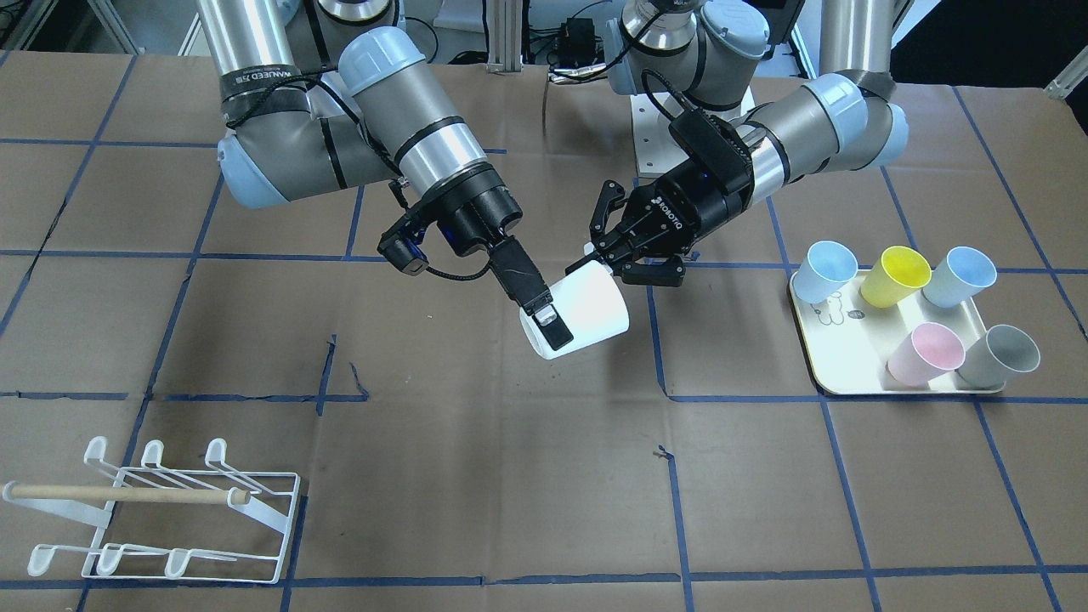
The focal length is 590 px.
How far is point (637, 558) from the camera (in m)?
0.753
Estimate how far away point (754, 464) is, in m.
0.825
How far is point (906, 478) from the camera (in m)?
0.828
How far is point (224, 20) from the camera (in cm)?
56.6
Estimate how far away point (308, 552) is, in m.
0.738
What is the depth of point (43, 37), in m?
2.334
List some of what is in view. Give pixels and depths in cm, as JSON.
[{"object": "aluminium frame post", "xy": [505, 16], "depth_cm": 109.1}, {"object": "white wire cup rack", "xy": [246, 541], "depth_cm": 74.1}]
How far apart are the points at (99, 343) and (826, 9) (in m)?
1.065
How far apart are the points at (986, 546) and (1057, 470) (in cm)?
17.4
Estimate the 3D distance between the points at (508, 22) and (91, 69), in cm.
82.0
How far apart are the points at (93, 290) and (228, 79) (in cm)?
54.2
